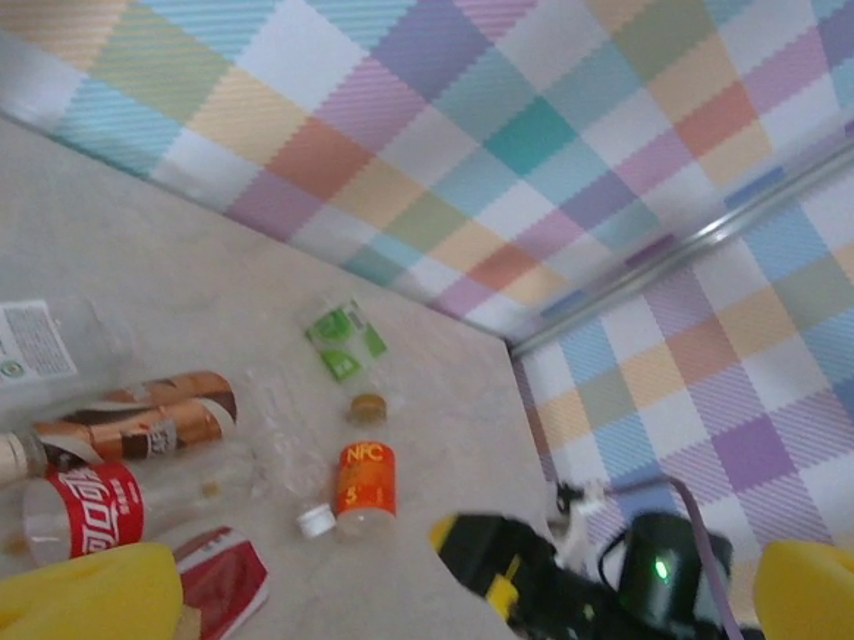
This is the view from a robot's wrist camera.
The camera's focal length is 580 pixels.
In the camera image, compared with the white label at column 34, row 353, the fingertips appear lower.
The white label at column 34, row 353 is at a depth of 38.4 cm.
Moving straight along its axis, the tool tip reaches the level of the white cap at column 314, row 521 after 32.0 cm.
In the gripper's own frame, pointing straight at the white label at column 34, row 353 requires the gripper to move down.
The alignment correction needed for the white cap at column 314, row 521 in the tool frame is 12.8 cm to the left and 28.0 cm down.
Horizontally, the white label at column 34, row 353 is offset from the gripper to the left.
